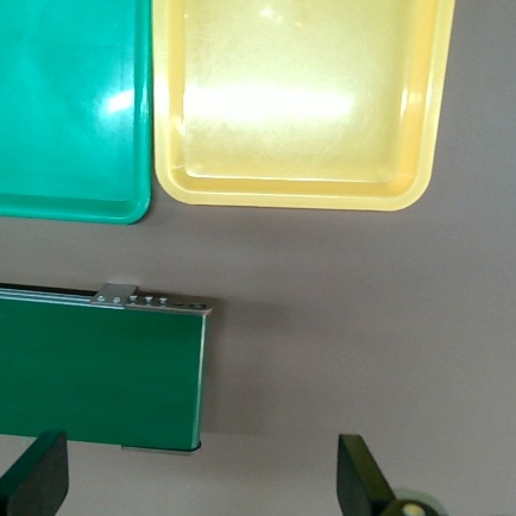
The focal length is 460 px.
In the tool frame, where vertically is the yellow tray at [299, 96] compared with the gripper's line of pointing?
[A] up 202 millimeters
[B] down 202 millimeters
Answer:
A
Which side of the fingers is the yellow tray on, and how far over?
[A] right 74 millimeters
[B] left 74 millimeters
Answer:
A
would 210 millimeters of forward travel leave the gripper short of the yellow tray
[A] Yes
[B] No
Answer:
A
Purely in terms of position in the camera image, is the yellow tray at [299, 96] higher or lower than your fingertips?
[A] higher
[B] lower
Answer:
A
